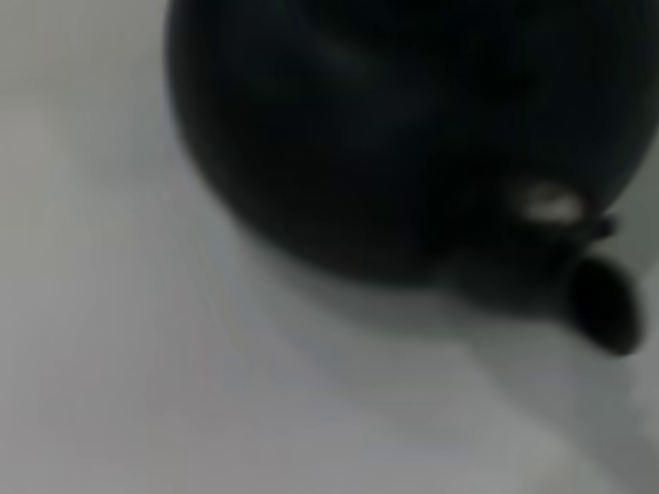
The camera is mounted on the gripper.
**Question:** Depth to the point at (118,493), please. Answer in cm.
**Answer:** 23.8 cm

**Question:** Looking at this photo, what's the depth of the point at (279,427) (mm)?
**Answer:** 247 mm

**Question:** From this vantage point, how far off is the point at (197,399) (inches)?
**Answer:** 9.8 in

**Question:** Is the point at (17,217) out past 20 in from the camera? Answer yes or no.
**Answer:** No

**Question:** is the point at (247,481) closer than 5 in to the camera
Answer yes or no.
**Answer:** No

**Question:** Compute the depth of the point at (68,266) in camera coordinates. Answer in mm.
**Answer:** 266 mm

